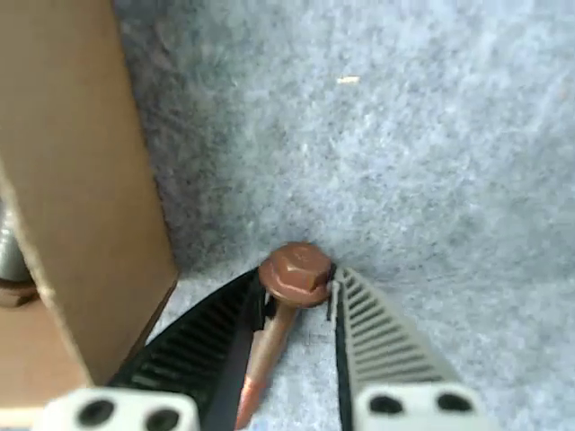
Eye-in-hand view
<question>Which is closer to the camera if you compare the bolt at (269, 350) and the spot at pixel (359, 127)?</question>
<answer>The spot at pixel (359, 127).</answer>
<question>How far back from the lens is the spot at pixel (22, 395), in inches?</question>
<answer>3.4 inches.</answer>
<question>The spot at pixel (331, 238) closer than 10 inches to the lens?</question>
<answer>Yes.</answer>
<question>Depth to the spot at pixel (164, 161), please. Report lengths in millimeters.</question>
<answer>109 millimeters.</answer>
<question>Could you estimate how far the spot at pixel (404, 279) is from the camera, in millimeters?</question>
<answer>115 millimeters.</answer>
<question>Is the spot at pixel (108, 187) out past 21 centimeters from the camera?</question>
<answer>No.</answer>
